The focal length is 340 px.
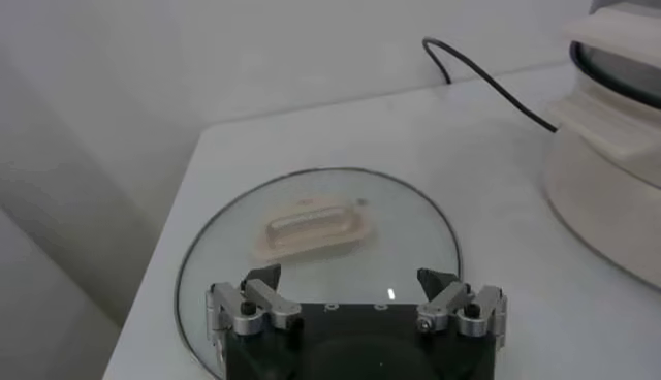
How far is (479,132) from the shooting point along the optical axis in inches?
19.10

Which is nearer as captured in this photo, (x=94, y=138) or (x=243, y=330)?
(x=243, y=330)

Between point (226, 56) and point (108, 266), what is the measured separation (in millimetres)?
579

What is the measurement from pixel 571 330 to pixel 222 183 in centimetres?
41.2

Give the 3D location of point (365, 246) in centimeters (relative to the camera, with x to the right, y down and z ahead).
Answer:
(3.3, 5.5, 34.1)

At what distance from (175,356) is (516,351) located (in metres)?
0.276

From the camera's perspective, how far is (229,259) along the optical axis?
350 millimetres

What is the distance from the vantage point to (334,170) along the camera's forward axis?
0.442 metres

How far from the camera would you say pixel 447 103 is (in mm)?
564

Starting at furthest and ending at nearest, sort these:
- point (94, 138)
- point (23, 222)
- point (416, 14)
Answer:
point (23, 222)
point (94, 138)
point (416, 14)

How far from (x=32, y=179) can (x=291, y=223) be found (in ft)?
2.025

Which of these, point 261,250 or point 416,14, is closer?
point 261,250

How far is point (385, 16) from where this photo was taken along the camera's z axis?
21.38 inches

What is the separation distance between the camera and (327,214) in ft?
0.997

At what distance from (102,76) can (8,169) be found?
26.9cm

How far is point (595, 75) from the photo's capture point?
260 mm

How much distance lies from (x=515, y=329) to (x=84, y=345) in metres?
0.703

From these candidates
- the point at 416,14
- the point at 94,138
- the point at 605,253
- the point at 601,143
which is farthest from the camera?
the point at 94,138

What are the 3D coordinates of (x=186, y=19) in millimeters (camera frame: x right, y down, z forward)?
(-221, -260, 509)

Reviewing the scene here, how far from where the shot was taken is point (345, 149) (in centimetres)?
49.4

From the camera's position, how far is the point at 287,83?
58.9 cm

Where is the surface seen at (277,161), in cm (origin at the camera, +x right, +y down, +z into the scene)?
(-7.9, -4.3, 48.9)
